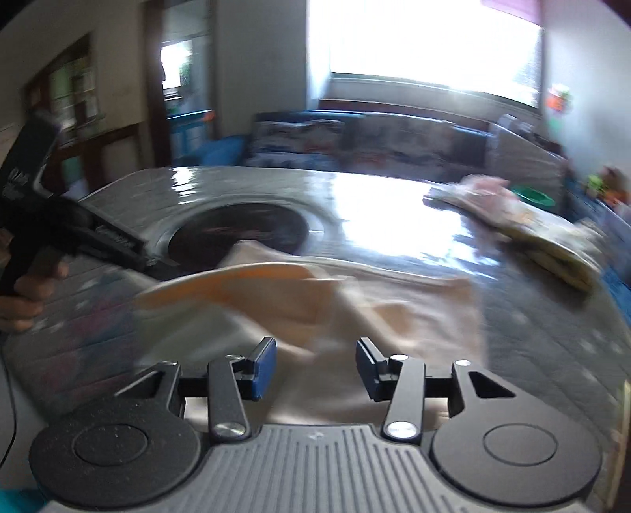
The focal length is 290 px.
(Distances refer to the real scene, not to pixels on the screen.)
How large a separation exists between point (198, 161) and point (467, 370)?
5.584 ft

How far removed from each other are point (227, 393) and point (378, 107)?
2398 millimetres

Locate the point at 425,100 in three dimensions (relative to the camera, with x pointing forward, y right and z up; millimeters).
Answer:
(2110, 944, 1509)

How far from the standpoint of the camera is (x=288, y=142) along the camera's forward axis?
182.2 centimetres

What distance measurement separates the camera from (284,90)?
1867 mm

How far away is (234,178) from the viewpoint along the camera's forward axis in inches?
25.02

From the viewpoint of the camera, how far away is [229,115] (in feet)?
6.716

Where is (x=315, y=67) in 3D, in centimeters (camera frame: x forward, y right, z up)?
(185.6, -1.4, 158.5)

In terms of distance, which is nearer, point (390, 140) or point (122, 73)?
point (390, 140)

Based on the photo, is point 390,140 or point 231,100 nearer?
point 390,140

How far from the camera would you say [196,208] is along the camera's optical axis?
19.55 inches

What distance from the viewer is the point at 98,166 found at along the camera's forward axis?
2.439 meters

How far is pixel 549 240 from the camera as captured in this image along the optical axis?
0.335 m

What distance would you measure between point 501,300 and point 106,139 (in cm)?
332.0

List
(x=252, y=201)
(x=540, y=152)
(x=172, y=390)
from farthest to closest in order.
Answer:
(x=540, y=152) → (x=252, y=201) → (x=172, y=390)

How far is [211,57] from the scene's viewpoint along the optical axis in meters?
1.781

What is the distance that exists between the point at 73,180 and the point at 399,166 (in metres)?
4.123
